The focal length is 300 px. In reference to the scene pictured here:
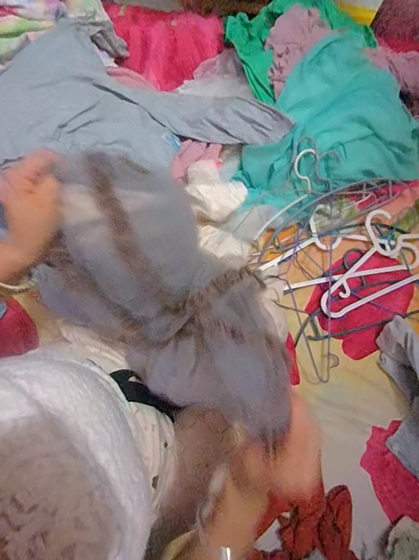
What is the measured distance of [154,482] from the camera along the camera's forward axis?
0.430 m

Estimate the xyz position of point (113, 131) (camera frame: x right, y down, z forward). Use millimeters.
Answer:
(-169, -259, 524)

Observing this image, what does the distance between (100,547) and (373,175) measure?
73.1cm

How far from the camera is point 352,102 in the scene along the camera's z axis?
598 mm

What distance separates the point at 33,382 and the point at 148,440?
0.769 ft

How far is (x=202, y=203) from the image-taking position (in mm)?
404

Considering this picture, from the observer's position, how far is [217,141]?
631mm

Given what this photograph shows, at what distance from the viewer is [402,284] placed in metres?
0.642

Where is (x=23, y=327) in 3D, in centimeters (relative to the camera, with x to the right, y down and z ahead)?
(-40.8, 10.4, 65.9)

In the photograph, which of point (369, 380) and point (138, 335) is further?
point (369, 380)

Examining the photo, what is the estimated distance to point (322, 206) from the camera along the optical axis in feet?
2.218

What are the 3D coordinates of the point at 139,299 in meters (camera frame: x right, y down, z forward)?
(-0.086, 0.024, 0.370)

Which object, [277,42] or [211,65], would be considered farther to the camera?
[211,65]

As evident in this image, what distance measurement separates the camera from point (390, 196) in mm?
673

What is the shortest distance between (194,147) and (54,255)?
0.410 metres

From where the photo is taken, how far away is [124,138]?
52.8cm

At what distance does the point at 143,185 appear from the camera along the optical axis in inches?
12.94

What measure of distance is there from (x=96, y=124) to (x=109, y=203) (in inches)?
11.69

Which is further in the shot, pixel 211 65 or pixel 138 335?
pixel 211 65

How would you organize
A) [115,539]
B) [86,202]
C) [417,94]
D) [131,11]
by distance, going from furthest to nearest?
[131,11] > [417,94] > [86,202] > [115,539]

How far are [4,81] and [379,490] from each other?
3.282ft

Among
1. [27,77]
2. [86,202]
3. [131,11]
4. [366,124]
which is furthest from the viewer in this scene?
[131,11]

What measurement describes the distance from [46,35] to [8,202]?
55.7 centimetres
